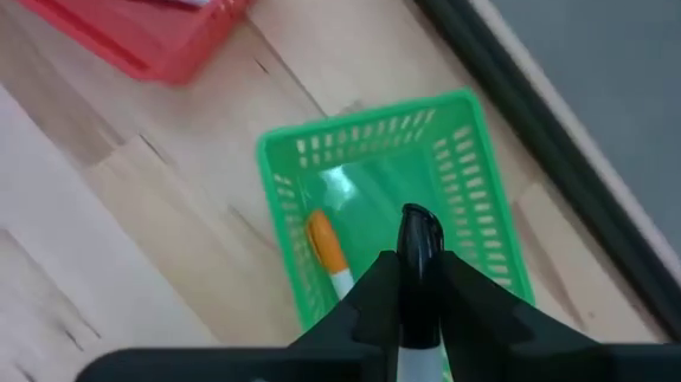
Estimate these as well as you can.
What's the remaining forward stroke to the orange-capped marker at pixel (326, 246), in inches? 3.9 inches
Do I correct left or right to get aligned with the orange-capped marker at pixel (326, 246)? left
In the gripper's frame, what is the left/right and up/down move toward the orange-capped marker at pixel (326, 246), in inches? 1.6 inches to the left, 1.9 inches down
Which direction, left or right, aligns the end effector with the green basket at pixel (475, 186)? right
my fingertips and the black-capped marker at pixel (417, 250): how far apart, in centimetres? 1.0 centimetres
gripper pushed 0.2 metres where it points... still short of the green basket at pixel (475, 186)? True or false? false
